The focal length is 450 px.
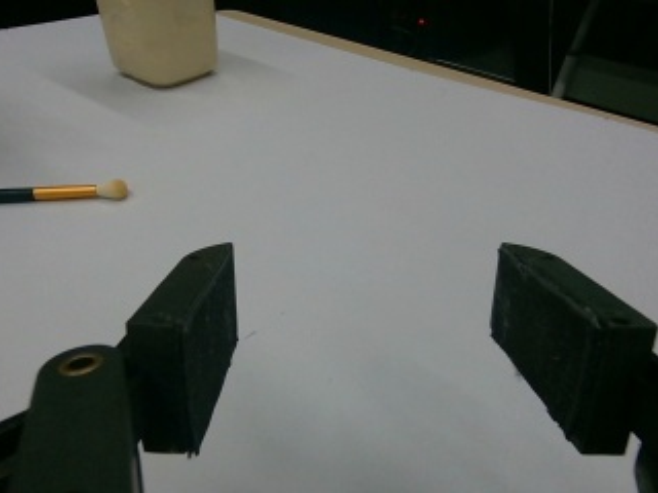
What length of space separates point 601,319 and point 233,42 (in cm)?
54.8

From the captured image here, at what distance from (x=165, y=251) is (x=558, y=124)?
0.353m

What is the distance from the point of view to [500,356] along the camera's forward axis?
0.656ft

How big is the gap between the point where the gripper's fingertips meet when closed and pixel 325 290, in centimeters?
11.4

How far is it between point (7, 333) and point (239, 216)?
0.128 metres

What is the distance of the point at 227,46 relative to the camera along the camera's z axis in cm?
51.8

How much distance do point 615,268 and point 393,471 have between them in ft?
0.591

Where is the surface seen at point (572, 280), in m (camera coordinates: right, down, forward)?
(0.044, 0.006, 0.081)

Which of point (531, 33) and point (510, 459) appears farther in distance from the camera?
point (531, 33)

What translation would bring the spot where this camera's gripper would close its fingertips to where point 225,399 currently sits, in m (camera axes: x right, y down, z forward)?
(-0.049, 0.054, 0.063)

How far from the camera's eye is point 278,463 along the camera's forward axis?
158 mm

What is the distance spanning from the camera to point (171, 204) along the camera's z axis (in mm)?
273

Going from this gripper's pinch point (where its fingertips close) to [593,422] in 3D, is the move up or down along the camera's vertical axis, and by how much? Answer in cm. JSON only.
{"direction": "down", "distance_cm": 2.2}

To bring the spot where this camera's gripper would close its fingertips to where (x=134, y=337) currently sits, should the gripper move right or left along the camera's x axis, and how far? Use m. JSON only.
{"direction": "left", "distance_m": 0.037}

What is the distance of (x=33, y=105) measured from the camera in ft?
1.206

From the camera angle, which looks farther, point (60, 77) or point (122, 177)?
point (60, 77)

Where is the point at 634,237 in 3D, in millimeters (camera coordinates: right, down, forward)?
(188, -6, 275)

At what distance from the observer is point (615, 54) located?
144.6 centimetres

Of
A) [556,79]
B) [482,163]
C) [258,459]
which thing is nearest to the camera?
[258,459]

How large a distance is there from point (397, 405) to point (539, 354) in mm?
105

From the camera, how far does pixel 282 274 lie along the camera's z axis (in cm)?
23.2

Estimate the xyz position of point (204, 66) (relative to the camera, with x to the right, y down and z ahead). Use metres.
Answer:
(-0.119, -0.172, 0.426)

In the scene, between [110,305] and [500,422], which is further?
[110,305]

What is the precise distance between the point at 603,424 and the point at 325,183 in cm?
24.4

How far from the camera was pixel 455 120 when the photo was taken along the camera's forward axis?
0.393 meters

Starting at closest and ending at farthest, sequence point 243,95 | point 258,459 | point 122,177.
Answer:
1. point 258,459
2. point 122,177
3. point 243,95

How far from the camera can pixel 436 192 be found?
0.990ft
